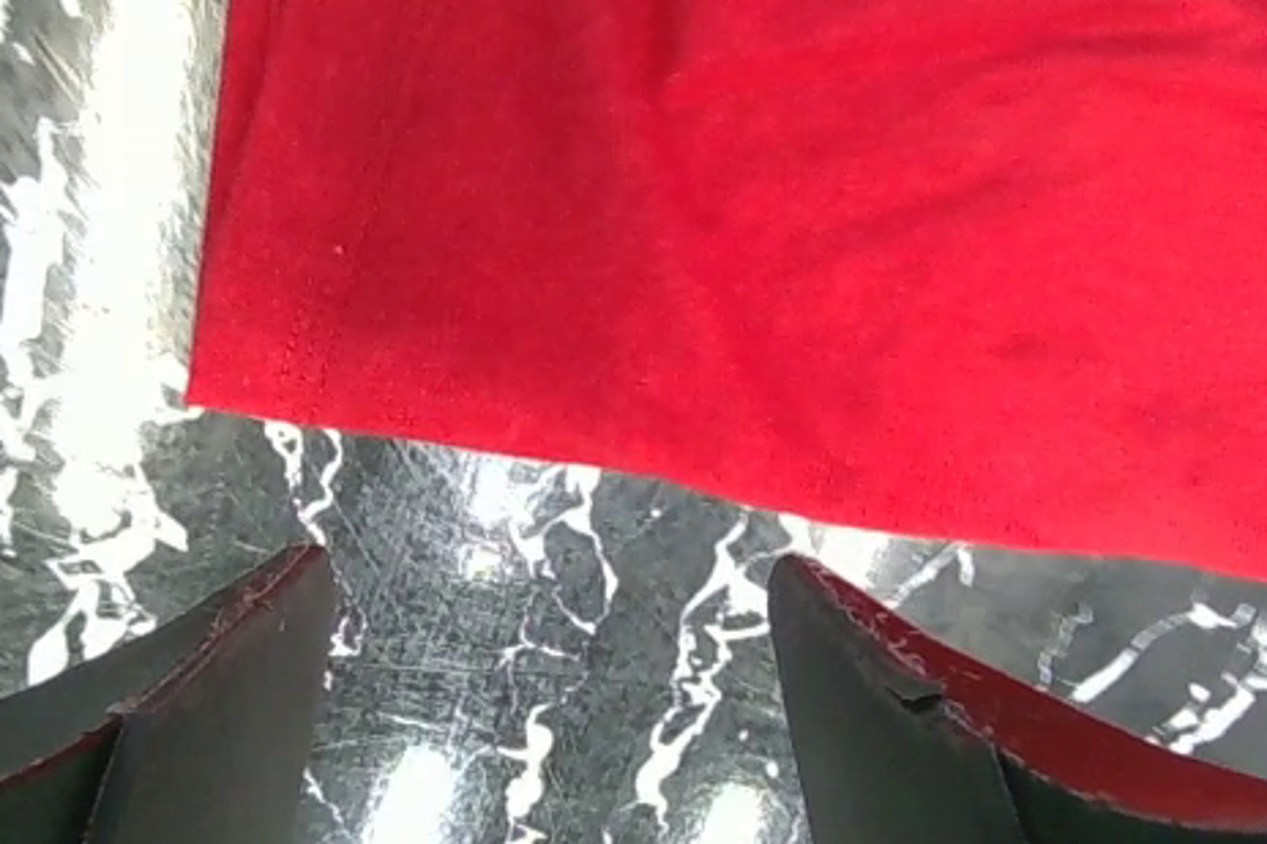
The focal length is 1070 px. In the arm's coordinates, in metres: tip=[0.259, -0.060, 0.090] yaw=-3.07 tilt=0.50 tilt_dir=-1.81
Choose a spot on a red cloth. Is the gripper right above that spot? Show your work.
Red cloth: pixel (916, 154)
Spot straight below the gripper: (496, 402)
Error right in the picture ≈ 0.084 m
Error up in the picture ≈ 0.048 m
Picture right, in the arm's axes = (cos(yaw), sin(yaw)) = (cos(-3.07), sin(-3.07)) = (-0.997, -0.072)
Picture up, in the arm's axes = (-sin(yaw), cos(yaw)) = (0.072, -0.997)
Move = error right × picture right + error up × picture up = 0.084 × (-0.997, -0.072) + 0.048 × (0.072, -0.997) = (-0.080, -0.054) m
Target = tip + move = (0.259, -0.060) + (-0.080, -0.054) = (0.179, -0.114) m
Distance to move = √((-0.080)² + (-0.054)²) = 0.097 m
Lined up (within 0.02 m)? 0.097 ≥ 0.02, so no
